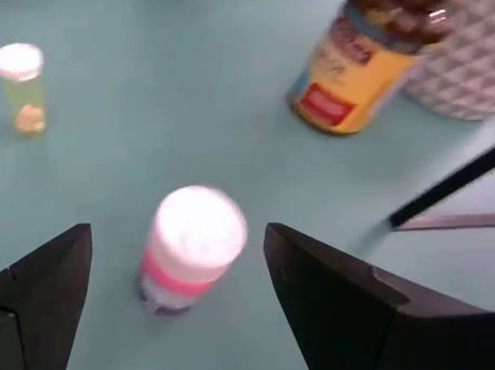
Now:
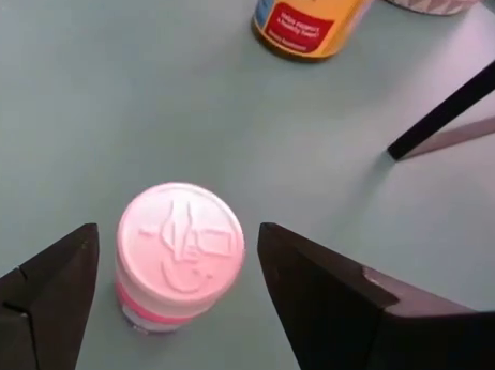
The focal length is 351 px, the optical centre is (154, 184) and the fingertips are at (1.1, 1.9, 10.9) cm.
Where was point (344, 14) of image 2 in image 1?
[365, 101]
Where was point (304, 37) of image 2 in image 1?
[329, 113]
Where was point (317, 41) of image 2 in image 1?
[340, 118]
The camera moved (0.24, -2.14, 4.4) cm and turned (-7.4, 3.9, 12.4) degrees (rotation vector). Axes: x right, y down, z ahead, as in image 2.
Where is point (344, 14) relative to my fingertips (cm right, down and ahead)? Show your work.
In image 1: (365, 101)
Lens distortion: small
Without the rotation = (365, 101) rotated by (7.4, -3.9, -12.4) degrees = (315, 14)
Disparity in x = 315 - 344 = -29 px
Pixels from centre = 315 - 154 = 161 px
Depth = (focal length · move right - pixels from centre · move ahead) / disparity = (351 · 0.24 - 161 · 4.4) / (-29) = (84.24 - 708.4) / (-29) = -624.16 / (-29) = 21.5 cm
Right of the camera ≈ 11.8 cm
Down from the camera ≈ -10.6 cm
From the fingertips = (right, down, depth) - fingertips = (11.8, -10.6, 21.5) - (1.1, 1.9, 10.9) = (10.7, -12.5, 10.6) cm
Is that point where the fingertips would close? no
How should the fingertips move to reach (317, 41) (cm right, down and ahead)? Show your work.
In image 1: (340, 118)
Lens distortion: small
Without the rotation = (340, 118) rotated by (7.4, -3.9, -12.4) degrees = (294, 36)
Disparity in x = 294 - 317 = -23 px
Pixels from centre = 294 - 154 = 140 px
Depth = (focal length · move right - pixels from centre · move ahead) / disparity = (351 · 0.24 - 140 · 4.4) / (-23) = (84.24 - 616) / (-23) = -531.76 / (-23) = 23.1 cm
Right of the camera ≈ 10.9 cm
Down from the camera ≈ -9.5 cm
From the fingertips = (right, down, depth) - fingertips = (10.9, -9.5, 23.1) - (1.1, 1.9, 10.9) = (9.8, -11.4, 12.2) cm
Is that point where the fingertips would close? no
